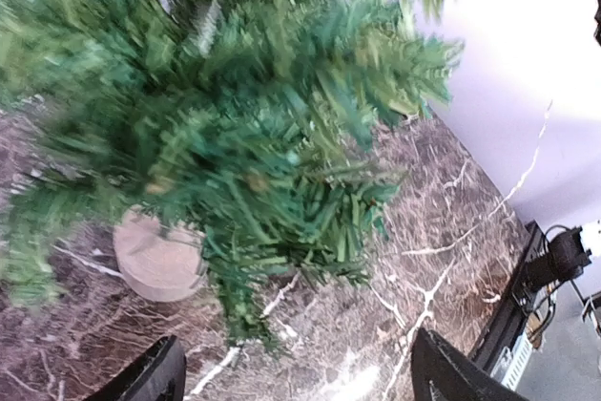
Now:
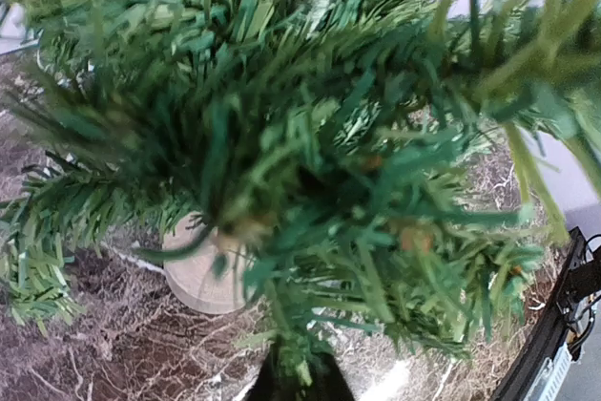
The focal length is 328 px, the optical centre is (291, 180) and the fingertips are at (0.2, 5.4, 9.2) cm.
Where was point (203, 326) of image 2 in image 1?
[160, 324]
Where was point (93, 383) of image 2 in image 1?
[64, 381]
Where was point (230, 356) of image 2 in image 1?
[186, 352]
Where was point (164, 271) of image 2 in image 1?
[122, 272]
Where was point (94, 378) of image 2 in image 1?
[64, 376]
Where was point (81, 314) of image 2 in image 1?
[50, 317]
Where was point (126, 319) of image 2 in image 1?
[90, 320]
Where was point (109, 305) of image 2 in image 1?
[74, 308]
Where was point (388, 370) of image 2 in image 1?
[339, 363]
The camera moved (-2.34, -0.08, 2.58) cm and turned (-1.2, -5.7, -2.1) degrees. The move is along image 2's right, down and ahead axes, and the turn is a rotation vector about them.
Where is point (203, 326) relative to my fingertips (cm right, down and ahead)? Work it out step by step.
Same point in image 1: (160, 324)
Lens distortion: too large to triangulate
Depth by eye ≈ 25.7 cm
Right of the camera ≈ -7.6 cm
Down from the camera ≈ 12.5 cm
Offset = (right, down, depth) - fingertips = (-7.6, 12.5, 25.7) - (0.2, 5.4, 9.2) = (-7.8, 7.1, 16.5) cm
Between the fingers? no
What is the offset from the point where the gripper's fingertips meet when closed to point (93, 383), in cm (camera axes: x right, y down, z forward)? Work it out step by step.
Same point in image 1: (64, 381)
Lens distortion: too large to triangulate
Depth by eye ≈ 19.7 cm
Right of the camera ≈ -16.1 cm
Down from the camera ≈ 16.5 cm
Offset = (right, down, depth) - fingertips = (-16.1, 16.5, 19.7) - (0.2, 5.4, 9.2) = (-16.3, 11.1, 10.5) cm
Between the fingers? no
